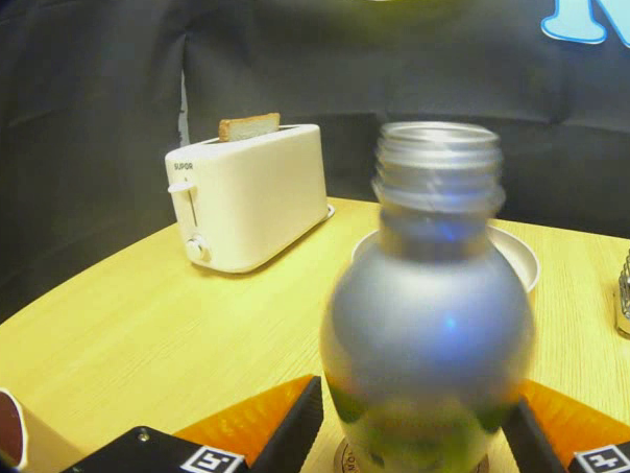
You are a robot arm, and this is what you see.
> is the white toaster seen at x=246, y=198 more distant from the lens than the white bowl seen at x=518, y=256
yes
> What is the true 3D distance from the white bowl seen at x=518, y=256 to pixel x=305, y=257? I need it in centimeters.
around 24.9 cm
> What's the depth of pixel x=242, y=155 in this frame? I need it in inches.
around 14.1 in
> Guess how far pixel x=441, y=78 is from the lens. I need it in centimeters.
around 47.5 cm
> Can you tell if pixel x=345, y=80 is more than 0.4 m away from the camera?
yes
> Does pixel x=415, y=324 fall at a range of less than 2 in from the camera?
no
